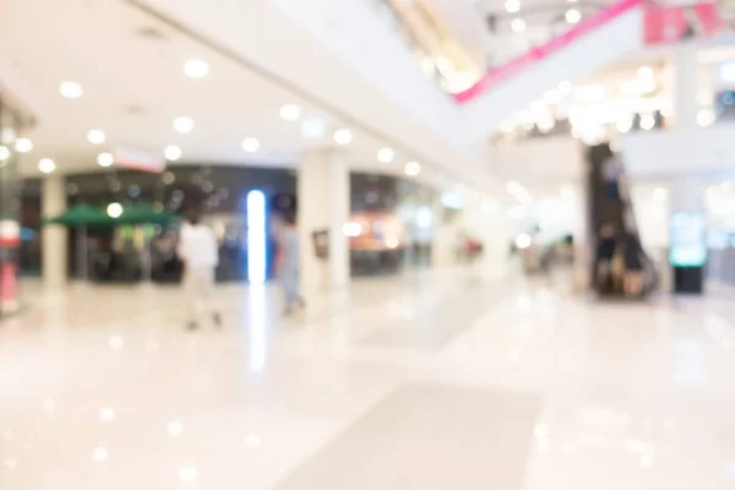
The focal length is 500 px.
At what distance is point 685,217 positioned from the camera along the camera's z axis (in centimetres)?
1091

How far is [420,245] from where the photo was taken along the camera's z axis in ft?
66.4

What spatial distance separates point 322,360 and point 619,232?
7436mm

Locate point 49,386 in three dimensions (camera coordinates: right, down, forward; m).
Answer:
(-2.67, 1.19, 4.22)

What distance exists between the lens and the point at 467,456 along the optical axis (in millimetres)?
2857

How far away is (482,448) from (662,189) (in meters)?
21.6

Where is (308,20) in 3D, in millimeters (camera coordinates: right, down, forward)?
(-559, -2115, 4723)

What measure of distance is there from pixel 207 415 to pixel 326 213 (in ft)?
30.9

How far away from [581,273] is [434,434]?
30.1ft

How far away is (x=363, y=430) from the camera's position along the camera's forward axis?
10.6 feet

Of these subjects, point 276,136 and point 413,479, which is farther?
point 276,136

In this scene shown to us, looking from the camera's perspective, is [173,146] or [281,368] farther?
[173,146]

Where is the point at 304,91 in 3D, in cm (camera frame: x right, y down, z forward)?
(-87, -212, 693)

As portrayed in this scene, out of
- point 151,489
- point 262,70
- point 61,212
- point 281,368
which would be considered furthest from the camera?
point 61,212

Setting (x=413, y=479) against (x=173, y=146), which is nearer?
(x=413, y=479)

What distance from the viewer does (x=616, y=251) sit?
977 cm

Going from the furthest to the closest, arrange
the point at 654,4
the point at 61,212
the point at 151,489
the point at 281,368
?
the point at 61,212 → the point at 654,4 → the point at 281,368 → the point at 151,489

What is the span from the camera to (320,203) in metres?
12.8

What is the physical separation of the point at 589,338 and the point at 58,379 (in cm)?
571

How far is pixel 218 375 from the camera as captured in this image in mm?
4535

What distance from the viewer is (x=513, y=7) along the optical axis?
1633 cm

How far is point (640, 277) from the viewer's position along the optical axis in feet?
30.6

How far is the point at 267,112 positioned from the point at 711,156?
1078 cm
